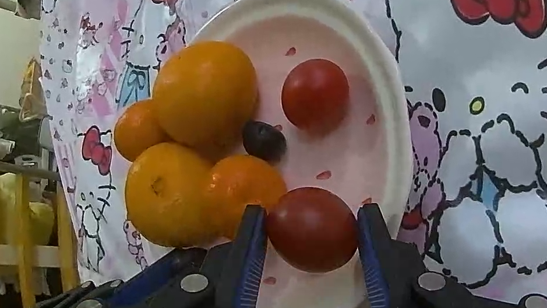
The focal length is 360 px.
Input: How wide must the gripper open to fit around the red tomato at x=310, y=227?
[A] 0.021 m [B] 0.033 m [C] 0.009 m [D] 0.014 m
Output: B
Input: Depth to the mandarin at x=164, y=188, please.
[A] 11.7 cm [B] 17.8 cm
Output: B
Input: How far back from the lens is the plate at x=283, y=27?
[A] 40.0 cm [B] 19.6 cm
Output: B
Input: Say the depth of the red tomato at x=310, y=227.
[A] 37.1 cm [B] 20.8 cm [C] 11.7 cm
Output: C
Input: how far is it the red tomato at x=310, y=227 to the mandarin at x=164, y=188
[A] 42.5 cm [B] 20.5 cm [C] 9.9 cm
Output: C
